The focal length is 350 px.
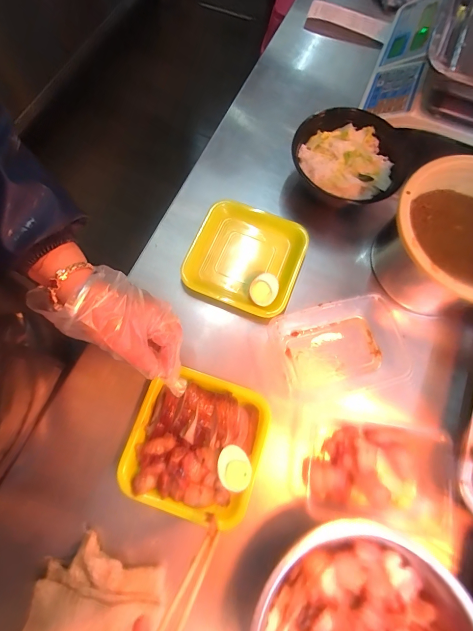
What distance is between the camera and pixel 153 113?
187.2 centimetres

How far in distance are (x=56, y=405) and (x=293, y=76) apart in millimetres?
759

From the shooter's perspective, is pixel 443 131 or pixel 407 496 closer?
pixel 407 496

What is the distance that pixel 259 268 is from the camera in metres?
0.509

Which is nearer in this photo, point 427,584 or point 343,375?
point 427,584

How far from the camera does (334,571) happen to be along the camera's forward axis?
15.39 inches

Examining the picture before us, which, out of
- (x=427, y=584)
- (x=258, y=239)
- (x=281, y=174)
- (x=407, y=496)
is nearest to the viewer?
(x=427, y=584)

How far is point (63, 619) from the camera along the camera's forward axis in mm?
373

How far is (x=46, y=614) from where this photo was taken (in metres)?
0.381

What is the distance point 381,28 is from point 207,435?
33.42 inches

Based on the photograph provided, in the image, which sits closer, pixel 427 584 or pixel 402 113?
pixel 427 584

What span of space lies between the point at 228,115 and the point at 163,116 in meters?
1.508

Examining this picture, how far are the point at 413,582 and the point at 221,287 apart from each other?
38.9 cm

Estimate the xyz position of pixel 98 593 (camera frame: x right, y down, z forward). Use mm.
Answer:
(-141, 282, 375)

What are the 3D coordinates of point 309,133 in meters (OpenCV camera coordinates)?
(0.117, -0.292, 0.538)

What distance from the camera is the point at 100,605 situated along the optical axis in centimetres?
37.3

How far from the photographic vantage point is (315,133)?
1.756ft

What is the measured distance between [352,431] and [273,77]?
65.3 cm

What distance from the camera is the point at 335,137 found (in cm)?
53.1

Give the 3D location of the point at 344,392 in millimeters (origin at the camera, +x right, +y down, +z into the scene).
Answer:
(145, 101, 480)

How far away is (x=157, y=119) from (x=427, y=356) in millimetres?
1894

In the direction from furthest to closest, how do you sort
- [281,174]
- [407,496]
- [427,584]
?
1. [281,174]
2. [407,496]
3. [427,584]

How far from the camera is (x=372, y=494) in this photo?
0.433m
